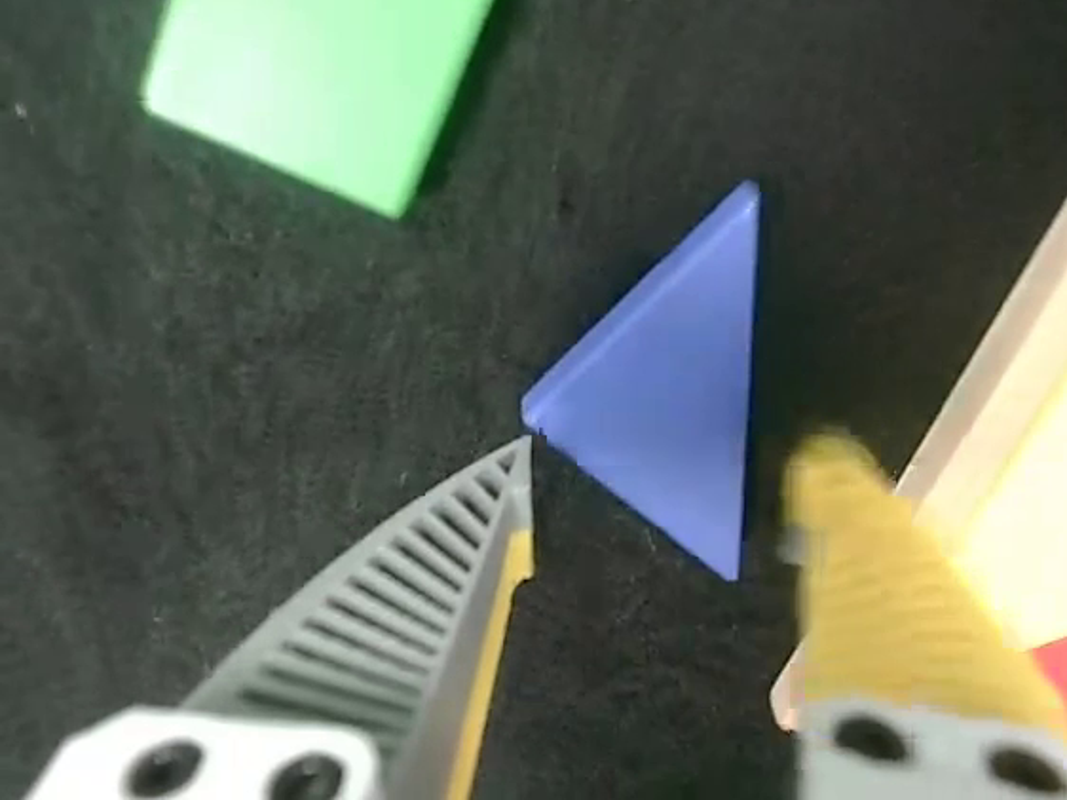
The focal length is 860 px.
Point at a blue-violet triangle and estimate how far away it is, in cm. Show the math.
Location: (665, 386)
Edges: (547, 370), (750, 381)
Apparent size = √((750 - 547)² + (381 - 370)²) = 203 px
Physical size ≈ 3.0 cm
Depth = focal length · physical size / apparent size = 860 · 3.0 / 203 = 12.7 cm
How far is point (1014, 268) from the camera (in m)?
0.125
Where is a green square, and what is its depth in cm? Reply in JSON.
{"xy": [325, 42], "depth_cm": 10.3}
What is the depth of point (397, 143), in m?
0.107
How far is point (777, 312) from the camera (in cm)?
12.7
